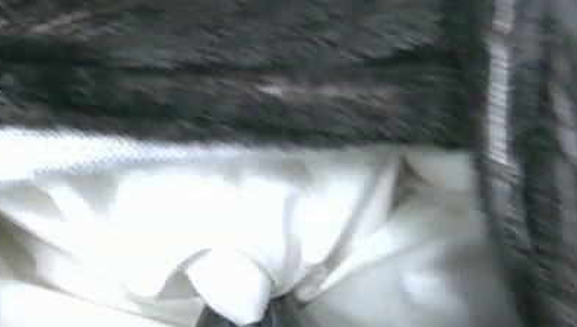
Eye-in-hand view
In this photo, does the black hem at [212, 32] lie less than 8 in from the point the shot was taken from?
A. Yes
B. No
A.
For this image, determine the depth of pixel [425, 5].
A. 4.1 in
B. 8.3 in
A.
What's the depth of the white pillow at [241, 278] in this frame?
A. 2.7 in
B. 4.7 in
B.
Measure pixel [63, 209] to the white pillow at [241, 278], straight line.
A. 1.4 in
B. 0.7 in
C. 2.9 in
A.
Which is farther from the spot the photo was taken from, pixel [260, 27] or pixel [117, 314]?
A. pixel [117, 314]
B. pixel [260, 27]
A.
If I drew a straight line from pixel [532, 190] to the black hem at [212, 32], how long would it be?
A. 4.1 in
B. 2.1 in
B.
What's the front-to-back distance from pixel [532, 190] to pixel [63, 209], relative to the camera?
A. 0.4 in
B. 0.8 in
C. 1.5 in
B.
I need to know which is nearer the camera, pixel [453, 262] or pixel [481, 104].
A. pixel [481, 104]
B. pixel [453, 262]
A.
